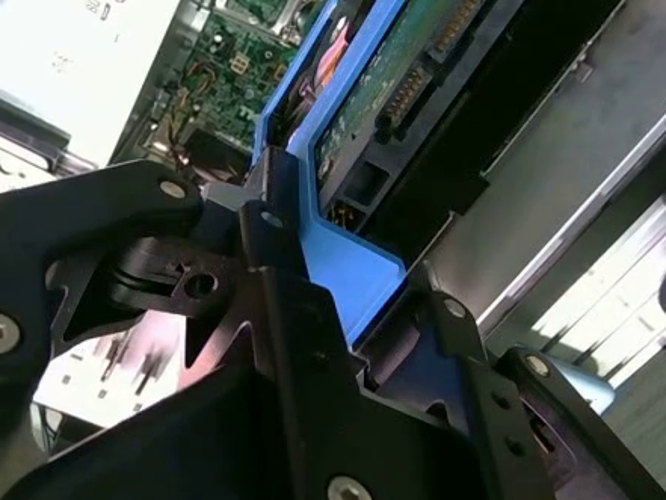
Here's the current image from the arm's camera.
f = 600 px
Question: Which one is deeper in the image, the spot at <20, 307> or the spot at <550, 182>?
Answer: spot at <550, 182>

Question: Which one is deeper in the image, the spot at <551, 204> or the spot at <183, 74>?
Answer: spot at <183, 74>

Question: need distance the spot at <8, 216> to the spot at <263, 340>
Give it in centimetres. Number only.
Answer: 4.0

